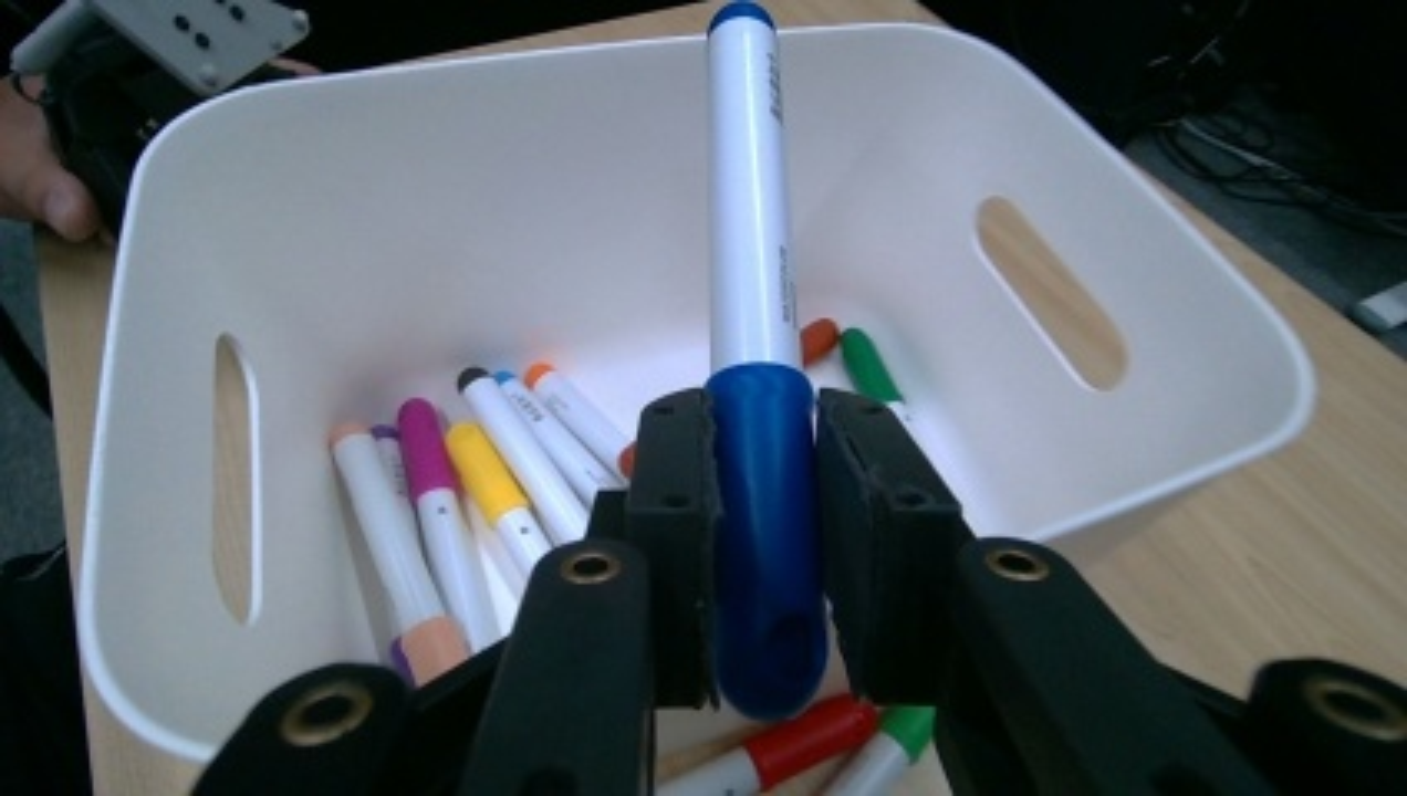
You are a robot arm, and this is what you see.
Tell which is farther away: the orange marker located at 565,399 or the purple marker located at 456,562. The orange marker is the farther one.
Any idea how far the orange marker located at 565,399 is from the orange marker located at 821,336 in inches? That's roughly 4.7 in.
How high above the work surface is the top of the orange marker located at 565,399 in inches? Its top is 0.8 in up.
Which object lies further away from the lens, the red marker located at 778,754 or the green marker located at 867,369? The green marker is further.
